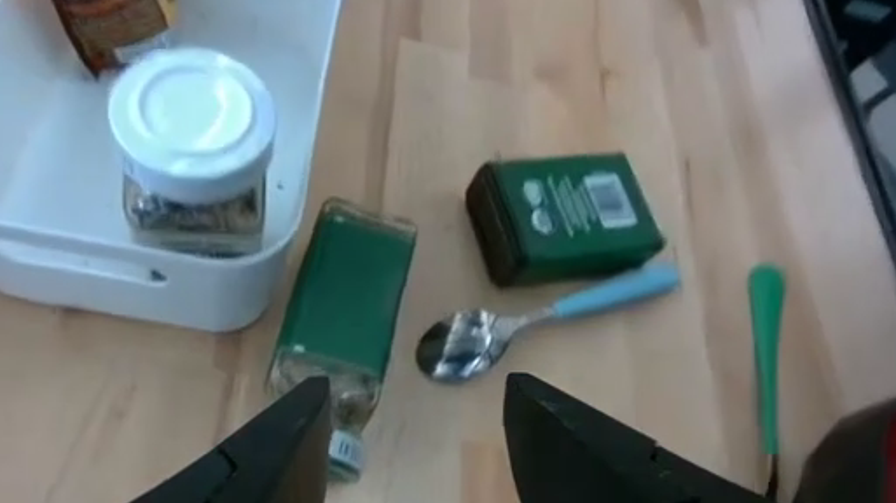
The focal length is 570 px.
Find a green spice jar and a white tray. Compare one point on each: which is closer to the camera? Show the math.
Green spice jar: at (336, 311), depth ≈ 21.2 cm
White tray: at (13, 241), depth ≈ 16.8 cm
Compare the depths: 16.8 < 21.2
Closer to the camera: white tray
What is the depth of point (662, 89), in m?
0.367
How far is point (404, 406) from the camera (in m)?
0.247
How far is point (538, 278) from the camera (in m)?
0.273
